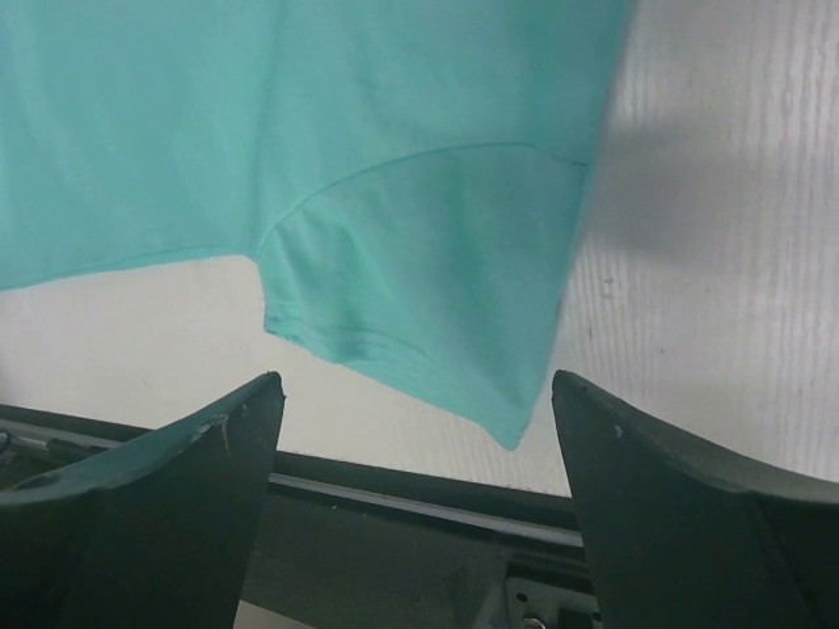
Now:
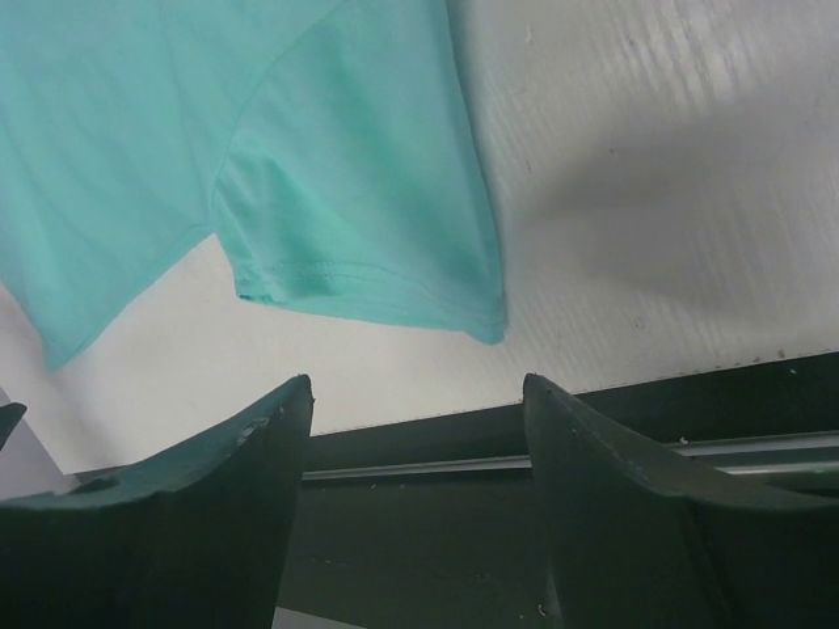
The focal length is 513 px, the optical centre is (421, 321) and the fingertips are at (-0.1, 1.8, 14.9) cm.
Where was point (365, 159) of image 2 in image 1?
[451, 278]
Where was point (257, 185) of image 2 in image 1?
[324, 244]
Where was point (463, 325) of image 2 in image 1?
[485, 424]
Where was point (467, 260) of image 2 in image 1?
[514, 384]
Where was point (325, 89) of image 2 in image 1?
[437, 208]
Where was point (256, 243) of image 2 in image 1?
[308, 297]
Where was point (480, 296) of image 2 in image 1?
[515, 414]
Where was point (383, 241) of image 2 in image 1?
[438, 340]
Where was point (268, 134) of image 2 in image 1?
[359, 216]
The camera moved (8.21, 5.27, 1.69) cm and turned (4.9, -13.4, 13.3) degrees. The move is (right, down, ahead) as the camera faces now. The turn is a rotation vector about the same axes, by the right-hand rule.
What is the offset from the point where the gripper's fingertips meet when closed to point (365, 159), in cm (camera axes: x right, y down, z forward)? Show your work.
In image 1: (451, 278)
Lens distortion: small
Without the rotation = (451, 278) rotated by (-4.9, 13.4, -13.3) degrees = (568, 301)
Parallax in x = 568 - 365 = 203 px
Pixels from centre = 568 - 421 = 147 px
Depth = (focal length · move right - pixels from centre · move ahead) / parallax = (513 · 8.21 - 147 · 1.69) / 203 = (4211.73 - 248.43) / 203 = 3963.3 / 203 = 19.5 cm
Right of the camera = (x - centre x) · depth / focal length = (365 - 421) · 19.5 / 513 = -2.1 cm
Down from the camera = (y - centre y) · depth / focal length = (159 - 321) · 19.5 / 513 = -6.2 cm
From the fingertips = (right, down, depth) - fingertips = (-2.1, -6.2, 19.5) - (-0.1, 1.8, 14.9) = (-2.0, -8.0, 4.6) cm
If I closed now, would that point be between the fingertips? no
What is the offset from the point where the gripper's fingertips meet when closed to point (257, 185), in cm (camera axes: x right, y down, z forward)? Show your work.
In image 1: (324, 244)
Lens distortion: small
Without the rotation = (324, 244) rotated by (-4.9, 13.4, -13.3) degrees = (435, 299)
Parallax in x = 435 - 257 = 178 px
Pixels from centre = 435 - 421 = 14 px
Depth = (focal length · move right - pixels from centre · move ahead) / parallax = (513 · 8.21 - 14 · 1.69) / 178 = (4211.73 - 23.66) / 178 = 4188.07 / 178 = 23.5 cm
Right of the camera = (x - centre x) · depth / focal length = (257 - 421) · 23.5 / 513 = -7.5 cm
Down from the camera = (y - centre y) · depth / focal length = (185 - 321) · 23.5 / 513 = -6.2 cm
From the fingertips = (right, down, depth) - fingertips = (-7.5, -6.2, 23.5) - (-0.1, 1.8, 14.9) = (-7.4, -8.0, 8.6) cm
If I closed now, would that point be between the fingertips? no
